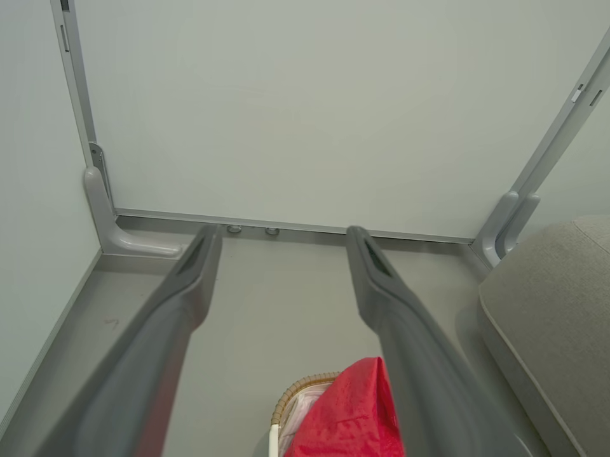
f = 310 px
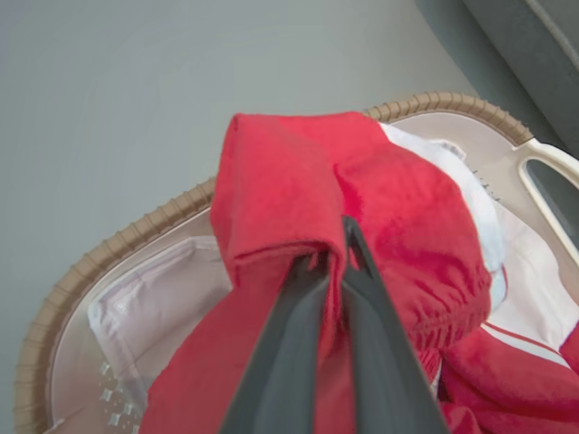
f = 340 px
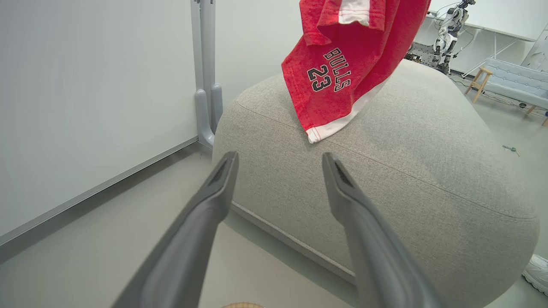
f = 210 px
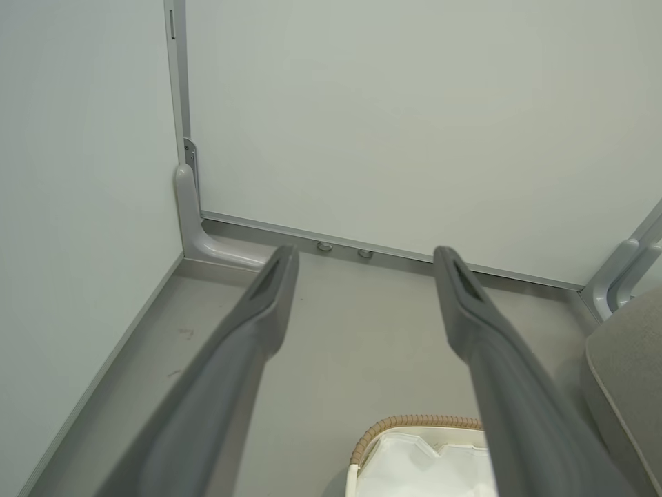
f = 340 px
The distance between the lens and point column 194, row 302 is 65.8 centimeters.
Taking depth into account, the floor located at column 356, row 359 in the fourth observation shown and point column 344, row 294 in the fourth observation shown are 15.6 centimeters apart.
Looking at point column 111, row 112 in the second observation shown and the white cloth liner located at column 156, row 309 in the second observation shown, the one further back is point column 111, row 112 in the second observation shown.
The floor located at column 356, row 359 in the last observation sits 62.1 centimeters from the camera.
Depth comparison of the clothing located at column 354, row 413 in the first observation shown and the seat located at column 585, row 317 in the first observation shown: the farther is the seat.
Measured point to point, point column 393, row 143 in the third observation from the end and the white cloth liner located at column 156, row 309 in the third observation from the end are 14.7 centimeters apart.
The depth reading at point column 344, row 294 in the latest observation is 73.8 centimeters.
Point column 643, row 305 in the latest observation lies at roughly 48.8 centimeters from the camera.
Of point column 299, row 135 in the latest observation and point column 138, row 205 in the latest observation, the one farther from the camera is point column 299, row 135 in the latest observation.
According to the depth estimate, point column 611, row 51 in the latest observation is 48.0 centimeters from the camera.
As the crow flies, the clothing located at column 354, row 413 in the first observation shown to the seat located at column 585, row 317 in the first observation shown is 36.2 centimeters.
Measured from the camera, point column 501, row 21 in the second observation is 31.4 centimeters away.
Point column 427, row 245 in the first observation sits 95.3 centimeters from the camera.
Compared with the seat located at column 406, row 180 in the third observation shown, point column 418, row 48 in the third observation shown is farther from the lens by 226.2 centimeters.
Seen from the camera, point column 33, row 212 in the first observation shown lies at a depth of 35.8 centimeters.
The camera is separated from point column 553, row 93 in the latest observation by 52.9 centimeters.
